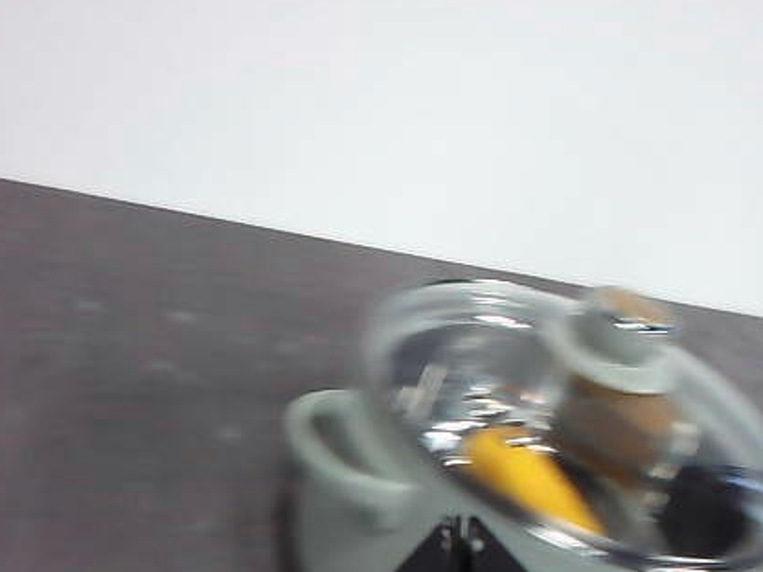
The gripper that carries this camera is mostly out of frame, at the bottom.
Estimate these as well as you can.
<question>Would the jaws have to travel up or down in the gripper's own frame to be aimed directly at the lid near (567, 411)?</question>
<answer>It's down in the gripper's frame.</answer>
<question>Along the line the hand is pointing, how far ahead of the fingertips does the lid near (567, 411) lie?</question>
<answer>Approximately 11.8 inches.</answer>
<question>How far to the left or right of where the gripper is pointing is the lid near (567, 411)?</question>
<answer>It's 2.3 inches to the right.</answer>
